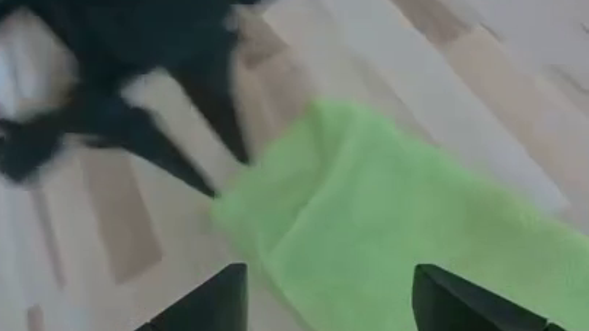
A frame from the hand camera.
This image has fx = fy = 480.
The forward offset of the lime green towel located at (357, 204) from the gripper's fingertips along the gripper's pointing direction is 21.7 cm.
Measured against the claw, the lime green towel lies right.
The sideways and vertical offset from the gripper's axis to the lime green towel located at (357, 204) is 4.0 cm to the right and 6.5 cm down.
